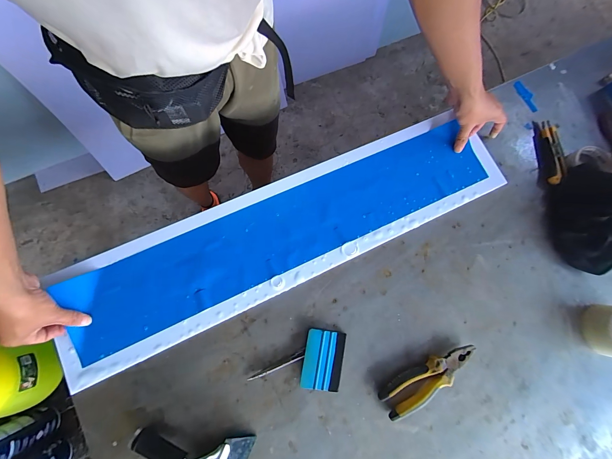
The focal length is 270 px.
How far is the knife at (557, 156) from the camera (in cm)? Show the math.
Edge pixels: (548, 120), (556, 184)
Real size across the line of sight ≈ 14.2 cm
Size in the image = √((556 - 548)² + (184 - 120)²) = 64 px
Distance from the camera = focal length × real size / size in the image = 270 × 14.2 / 64 = 59.9 cm
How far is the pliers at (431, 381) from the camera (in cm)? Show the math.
Edge pixels: (383, 401), (469, 344)
Real size across the line of sight ≈ 18.2 cm
Size in the image = √((469 - 383)² + (401 - 344)²) = 103 px
Distance from the camera = focal length × real size / size in the image = 270 × 18.2 / 103 = 47.7 cm
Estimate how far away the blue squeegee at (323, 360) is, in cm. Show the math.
Edge pixels: (327, 329), (318, 390)
Real size across the line of sight ≈ 10.8 cm
Size in the image = √((327 - 318)² + (390 - 329)²) = 62 px
Distance from the camera = focal length × real size / size in the image = 270 × 10.8 / 62 = 47.0 cm
